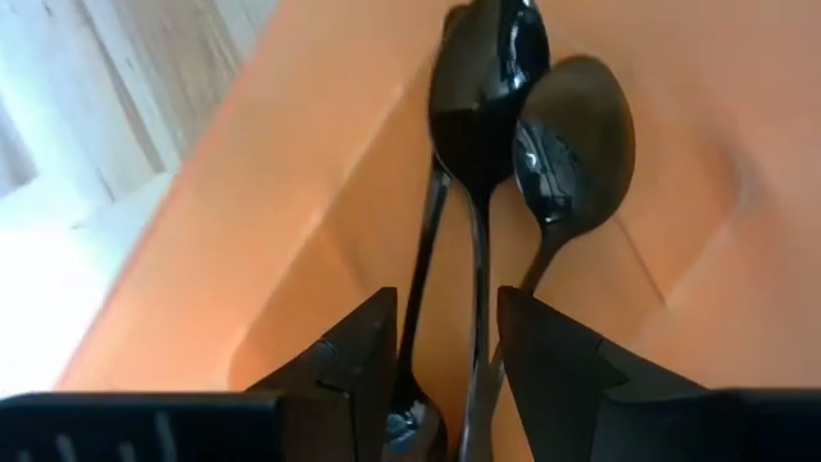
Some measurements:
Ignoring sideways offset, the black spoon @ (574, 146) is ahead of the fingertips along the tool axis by 18 mm.
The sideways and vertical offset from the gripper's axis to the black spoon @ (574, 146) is 34 mm to the right and 39 mm up.
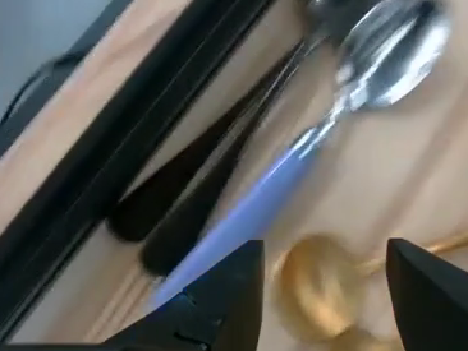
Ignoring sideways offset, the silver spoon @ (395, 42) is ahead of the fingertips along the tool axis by 77 mm.
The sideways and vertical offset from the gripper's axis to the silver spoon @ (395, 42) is 31 mm to the right and 53 mm up.
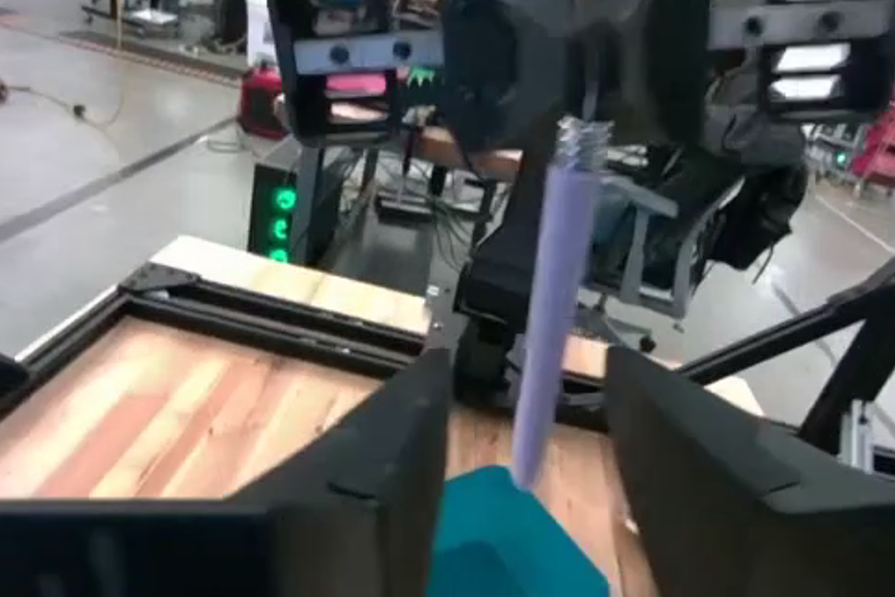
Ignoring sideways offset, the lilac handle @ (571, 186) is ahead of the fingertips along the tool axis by 35 mm.
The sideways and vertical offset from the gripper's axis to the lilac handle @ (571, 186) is 10 mm to the right and 28 mm up.
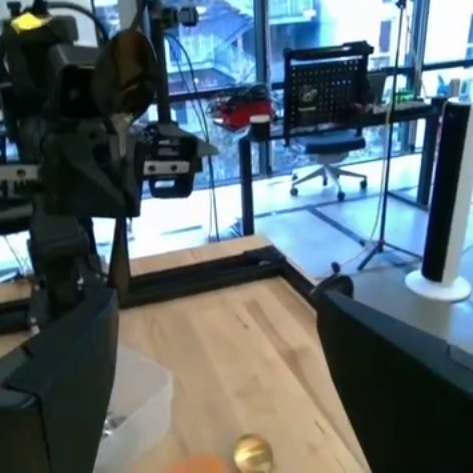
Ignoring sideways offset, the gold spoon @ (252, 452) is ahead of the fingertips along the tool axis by 220 mm.
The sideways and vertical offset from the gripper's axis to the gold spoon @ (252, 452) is 51 mm to the right and 290 mm down.
